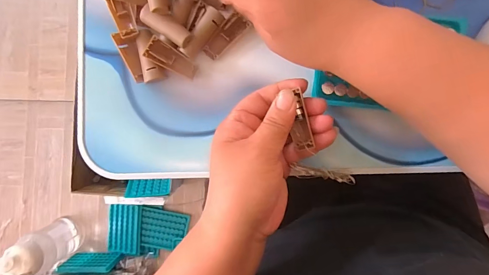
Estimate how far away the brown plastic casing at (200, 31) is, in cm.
28.3
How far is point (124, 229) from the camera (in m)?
0.801
